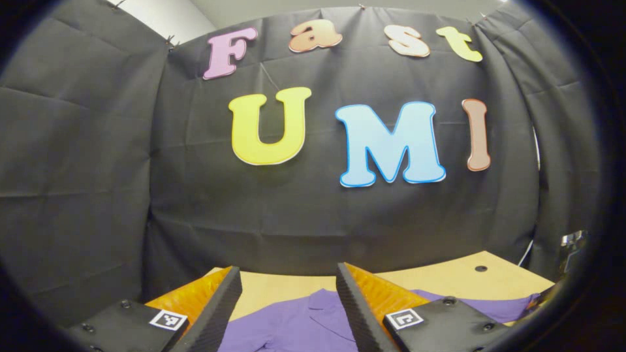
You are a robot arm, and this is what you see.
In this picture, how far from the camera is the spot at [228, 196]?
approximately 76.8 cm
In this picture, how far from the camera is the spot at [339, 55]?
approximately 73.8 cm
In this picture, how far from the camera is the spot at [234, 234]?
approximately 76.1 cm
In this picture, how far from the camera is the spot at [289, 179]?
approximately 74.3 cm
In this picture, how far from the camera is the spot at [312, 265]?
approximately 72.9 cm
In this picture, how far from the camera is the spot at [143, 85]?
approximately 79.5 cm
